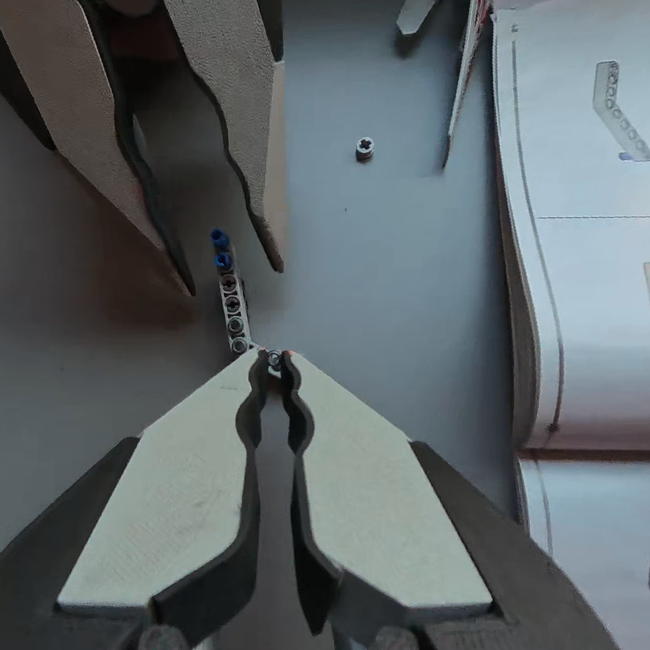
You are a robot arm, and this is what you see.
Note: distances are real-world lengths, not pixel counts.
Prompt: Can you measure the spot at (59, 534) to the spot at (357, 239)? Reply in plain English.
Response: Roughly 15.6 cm.

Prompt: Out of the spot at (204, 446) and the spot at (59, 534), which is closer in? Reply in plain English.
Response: I'd say the spot at (59, 534).

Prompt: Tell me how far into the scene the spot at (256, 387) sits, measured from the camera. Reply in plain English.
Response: The spot at (256, 387) sits about 11.4 cm away.

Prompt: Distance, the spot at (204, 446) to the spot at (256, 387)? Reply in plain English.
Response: Roughly 2.8 cm.

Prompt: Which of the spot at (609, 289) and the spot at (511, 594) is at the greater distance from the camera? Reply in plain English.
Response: Looks like the spot at (609, 289).

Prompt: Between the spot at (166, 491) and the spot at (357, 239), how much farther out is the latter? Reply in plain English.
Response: Around 11.9 cm, I think.

